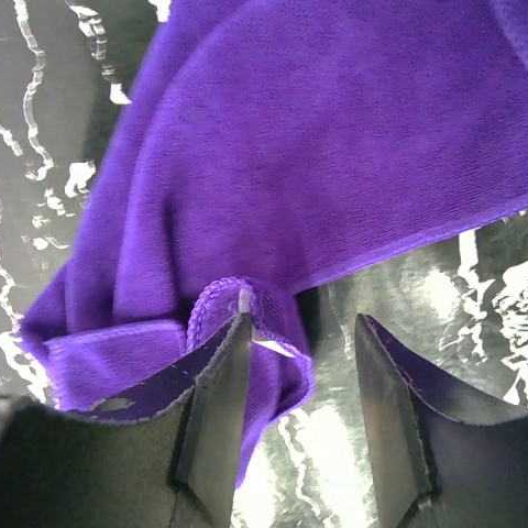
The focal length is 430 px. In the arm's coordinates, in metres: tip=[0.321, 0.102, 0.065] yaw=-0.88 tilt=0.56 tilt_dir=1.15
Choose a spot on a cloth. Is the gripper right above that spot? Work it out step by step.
Cloth: pixel (300, 142)
Where the gripper would land: (334, 269)
Gap right in the picture ≈ -0.013 m
Gap up in the picture ≈ 0.056 m
Picture right, in the arm's axes = (cos(yaw), sin(yaw)) = (cos(-0.88), sin(-0.88)) = (0.637, -0.771)
Picture up, in the arm's axes = (-sin(yaw), cos(yaw)) = (0.771, 0.637)
Move = gap right × picture right + gap up × picture up = -0.013 × (0.637, -0.771) + 0.056 × (0.771, 0.637) = (0.035, 0.046) m
Goal = tip + move = (0.321, 0.102) + (0.035, 0.046) = (0.356, 0.148) m
Length of the move = √(0.035² + 0.046²) = 0.058 m
Lined up (within 0.02 m)? 0.058 ≥ 0.02, so no
